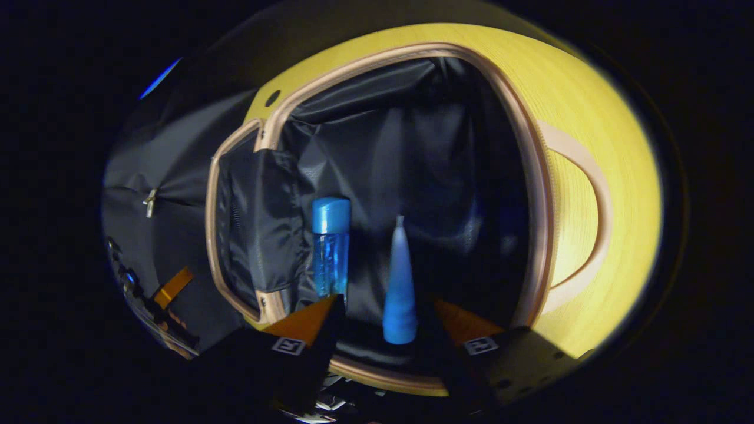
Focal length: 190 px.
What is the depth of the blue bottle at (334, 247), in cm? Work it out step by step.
Actual size: about 3.4 cm
Endpoints: (313, 247), (348, 247)
Size in pixels = 348 - 313 = 35 px
Depth = focal length * actual size / size in pixels = 190 * 3.4 / 35 = 18.5 cm
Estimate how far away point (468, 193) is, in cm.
14.3
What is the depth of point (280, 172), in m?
0.167
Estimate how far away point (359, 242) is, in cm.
18.9
